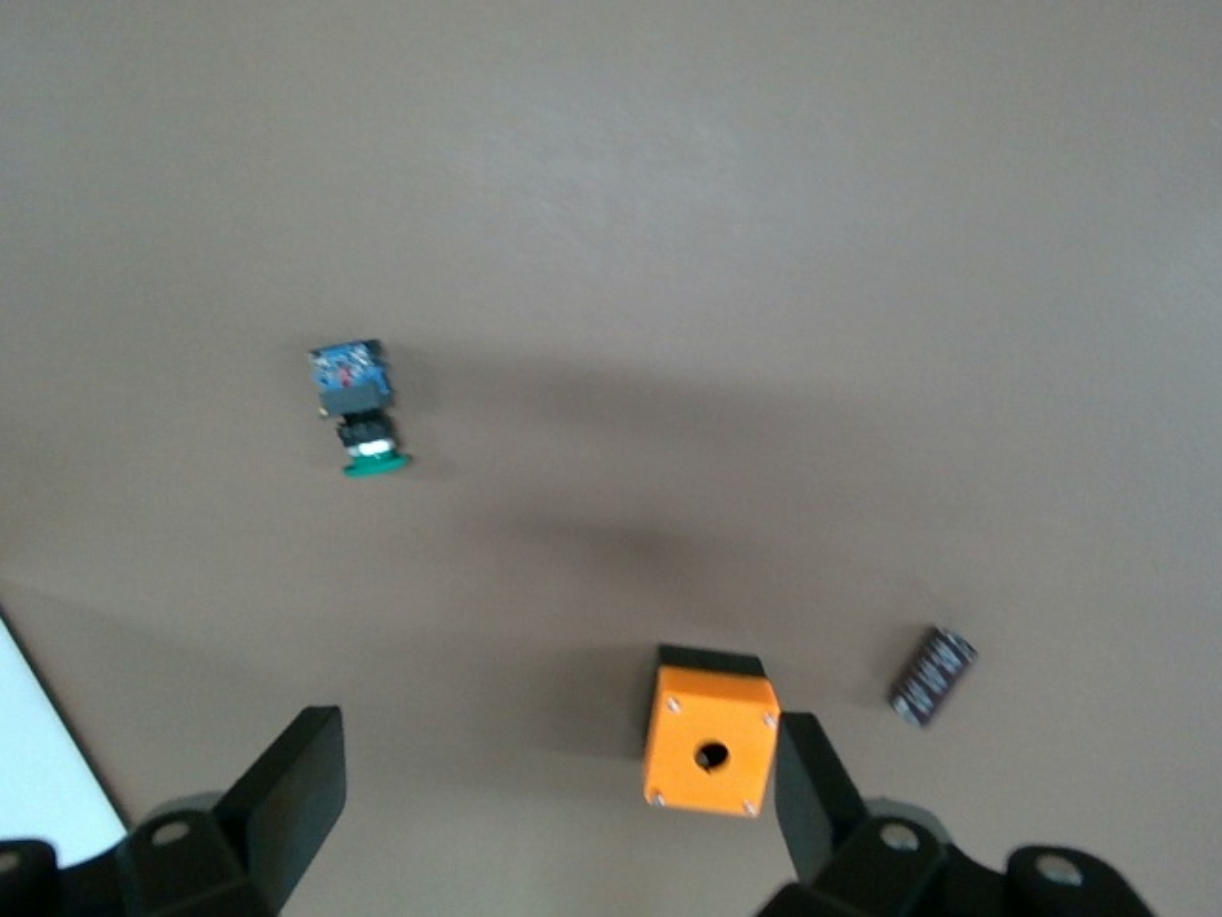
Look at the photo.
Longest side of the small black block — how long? About 6.4cm
